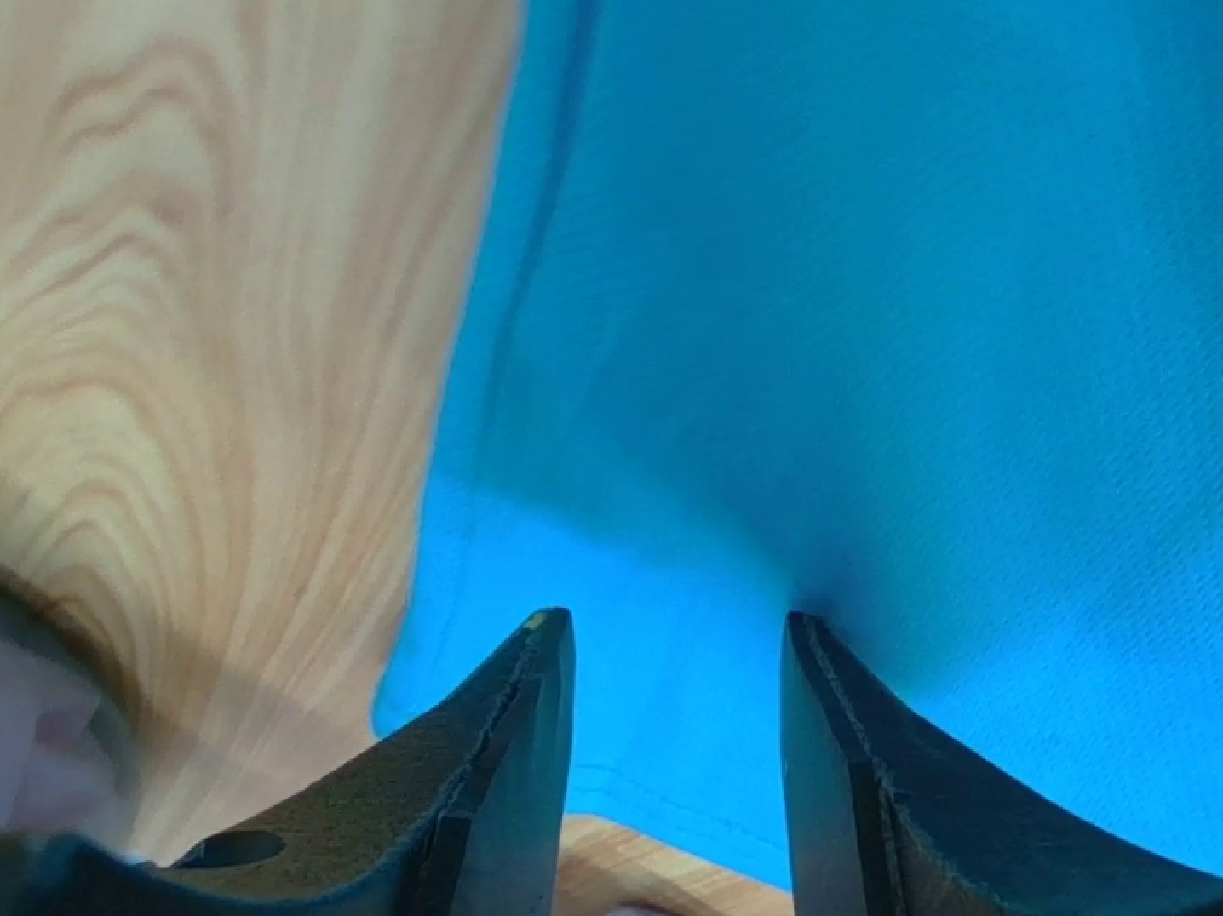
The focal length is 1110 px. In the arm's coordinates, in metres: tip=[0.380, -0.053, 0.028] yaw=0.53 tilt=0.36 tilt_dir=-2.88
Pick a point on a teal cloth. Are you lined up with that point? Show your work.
Teal cloth: at (1165, 334)
Going straight down, the gripper lands at: (714, 559)
Offset right in the picture ≈ 0.047 m
Offset up in the picture ≈ 0.051 m
Picture right, in the arm's axes = (cos(yaw), sin(yaw)) = (cos(0.53), sin(0.53)) = (0.863, 0.506)
Picture up, in the arm's axes = (-sin(yaw), cos(yaw)) = (-0.506, 0.863)
Move = offset right × picture right + offset up × picture up = 0.047 × (0.863, 0.506) + 0.051 × (-0.506, 0.863) = (0.015, 0.068) m
Target = tip + move = (0.380, -0.053) + (0.015, 0.068) = (0.395, 0.015) m
Distance to move = √(0.015² + 0.068²) = 0.070 m
Lined up (within 0.02 m)? 0.070 ≥ 0.02, so no
